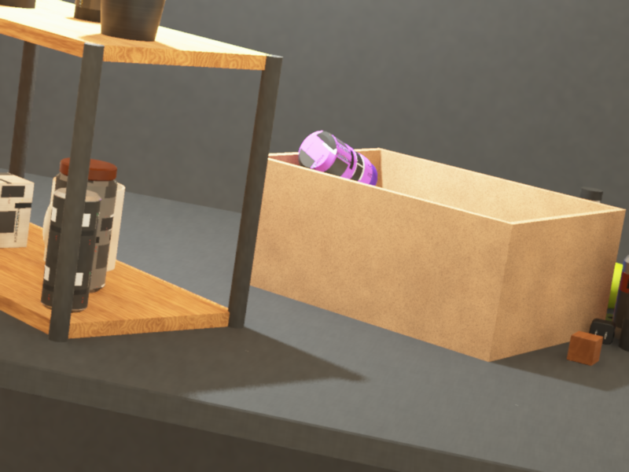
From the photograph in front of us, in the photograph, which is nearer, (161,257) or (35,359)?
(35,359)

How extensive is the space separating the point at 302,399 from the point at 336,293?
0.408m

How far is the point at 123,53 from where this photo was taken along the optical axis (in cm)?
184.5

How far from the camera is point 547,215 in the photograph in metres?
2.330

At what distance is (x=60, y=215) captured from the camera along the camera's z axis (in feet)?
6.248

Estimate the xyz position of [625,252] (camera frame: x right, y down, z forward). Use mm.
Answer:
(510, 26, 2817)

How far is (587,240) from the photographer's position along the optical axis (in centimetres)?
220.1

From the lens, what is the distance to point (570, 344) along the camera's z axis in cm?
212.5

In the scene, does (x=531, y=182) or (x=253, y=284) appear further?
(x=531, y=182)

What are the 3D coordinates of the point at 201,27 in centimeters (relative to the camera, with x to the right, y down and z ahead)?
(-19.1, -35.2, 290.3)

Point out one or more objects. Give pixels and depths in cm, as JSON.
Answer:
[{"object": "plug", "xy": [603, 330], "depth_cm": 223.8}, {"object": "jar", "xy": [336, 159], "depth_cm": 226.9}]

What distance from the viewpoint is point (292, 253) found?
87.62 inches

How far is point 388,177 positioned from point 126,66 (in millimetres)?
663

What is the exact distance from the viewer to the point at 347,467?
2.975 m

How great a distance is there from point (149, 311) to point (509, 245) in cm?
43.1

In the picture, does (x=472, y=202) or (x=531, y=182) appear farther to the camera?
(x=531, y=182)

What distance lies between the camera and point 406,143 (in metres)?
2.863

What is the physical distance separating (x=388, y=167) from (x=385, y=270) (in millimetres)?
366
